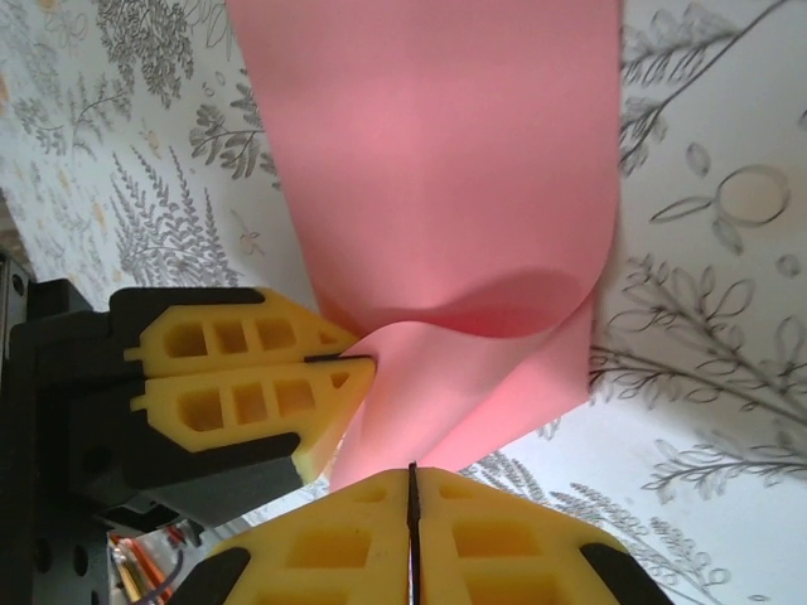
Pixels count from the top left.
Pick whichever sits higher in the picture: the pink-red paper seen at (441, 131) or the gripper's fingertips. The pink-red paper seen at (441, 131).
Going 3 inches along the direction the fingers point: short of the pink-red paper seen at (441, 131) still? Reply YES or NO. NO.
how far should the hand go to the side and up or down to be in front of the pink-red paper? 0.3 inches right and 2.4 inches up.
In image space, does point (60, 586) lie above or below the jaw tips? Below.
